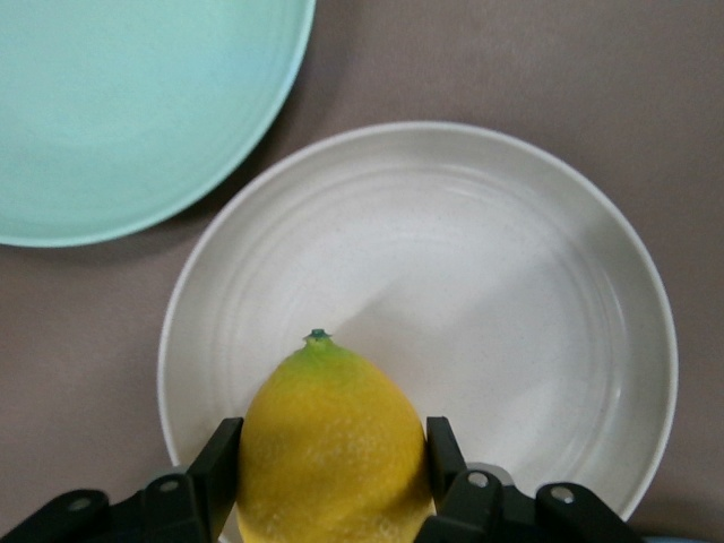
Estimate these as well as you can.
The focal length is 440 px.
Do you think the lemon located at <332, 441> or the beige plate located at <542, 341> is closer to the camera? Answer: lemon
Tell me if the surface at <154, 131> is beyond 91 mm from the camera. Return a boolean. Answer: true
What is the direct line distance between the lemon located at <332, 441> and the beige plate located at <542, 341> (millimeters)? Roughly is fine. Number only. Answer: 97
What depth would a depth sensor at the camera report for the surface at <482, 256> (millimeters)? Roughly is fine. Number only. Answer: 169
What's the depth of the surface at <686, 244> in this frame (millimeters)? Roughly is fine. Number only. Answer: 178
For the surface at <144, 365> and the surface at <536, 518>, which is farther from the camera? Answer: surface at <144, 365>
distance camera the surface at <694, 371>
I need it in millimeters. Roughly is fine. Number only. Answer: 184
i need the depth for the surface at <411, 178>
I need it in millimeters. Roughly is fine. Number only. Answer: 164
